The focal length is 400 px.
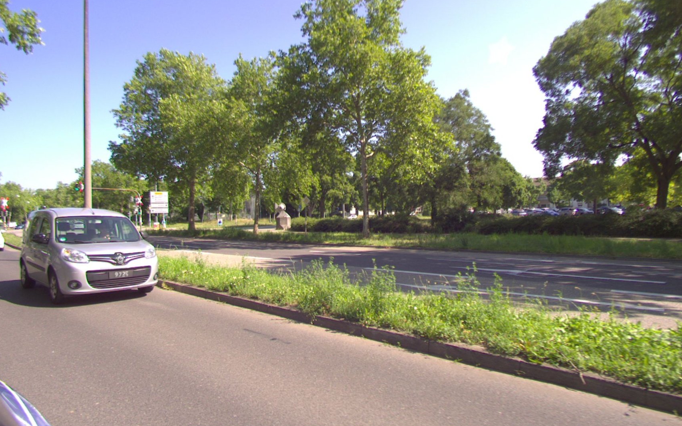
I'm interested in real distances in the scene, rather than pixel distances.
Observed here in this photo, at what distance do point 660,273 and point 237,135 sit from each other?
1194 inches

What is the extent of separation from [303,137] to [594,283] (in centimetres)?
1889

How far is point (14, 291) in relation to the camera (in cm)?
868

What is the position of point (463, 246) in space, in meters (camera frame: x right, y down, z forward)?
(5.59, 1.47, 18.11)

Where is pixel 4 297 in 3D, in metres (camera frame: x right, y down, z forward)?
(-6.76, 1.64, 8.04)

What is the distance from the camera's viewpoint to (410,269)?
11556 millimetres

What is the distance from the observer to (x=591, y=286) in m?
8.28

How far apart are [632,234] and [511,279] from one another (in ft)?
55.2

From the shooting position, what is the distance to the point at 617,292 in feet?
24.6

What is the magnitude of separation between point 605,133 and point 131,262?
23.4 m

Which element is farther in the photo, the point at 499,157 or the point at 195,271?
the point at 499,157

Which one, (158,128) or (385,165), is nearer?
(385,165)

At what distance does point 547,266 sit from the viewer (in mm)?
11638

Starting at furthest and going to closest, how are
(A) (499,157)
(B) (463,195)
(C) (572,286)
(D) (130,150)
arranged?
(D) (130,150), (B) (463,195), (A) (499,157), (C) (572,286)

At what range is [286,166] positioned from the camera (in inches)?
1201

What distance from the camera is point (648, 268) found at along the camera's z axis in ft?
36.6

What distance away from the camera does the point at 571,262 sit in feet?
41.8

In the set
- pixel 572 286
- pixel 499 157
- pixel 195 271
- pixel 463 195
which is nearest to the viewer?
pixel 572 286

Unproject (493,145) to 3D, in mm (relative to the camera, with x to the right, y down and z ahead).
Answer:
(11743, -5022, 30546)

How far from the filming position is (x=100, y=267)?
8.02m

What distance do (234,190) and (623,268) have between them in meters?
35.3

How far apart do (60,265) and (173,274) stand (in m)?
2.36

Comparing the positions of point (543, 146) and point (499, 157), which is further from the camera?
point (499, 157)
